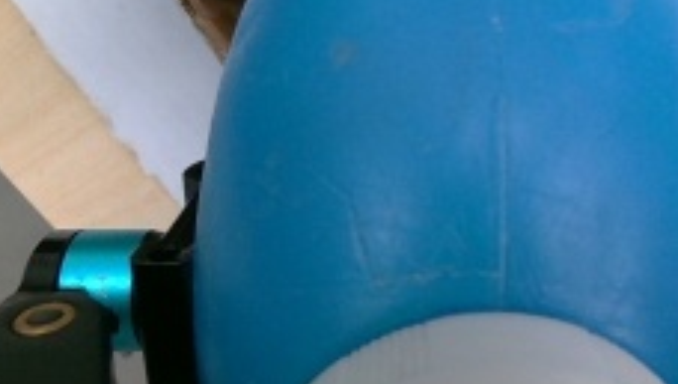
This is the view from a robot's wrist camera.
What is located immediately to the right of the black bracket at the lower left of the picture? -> A large, smooth, rounded blue object
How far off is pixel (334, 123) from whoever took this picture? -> 70mm
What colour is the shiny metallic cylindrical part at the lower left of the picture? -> Teal
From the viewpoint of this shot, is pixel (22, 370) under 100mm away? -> yes
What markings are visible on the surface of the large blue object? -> Faint, pale scratches and scuffs
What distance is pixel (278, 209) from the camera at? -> 72mm
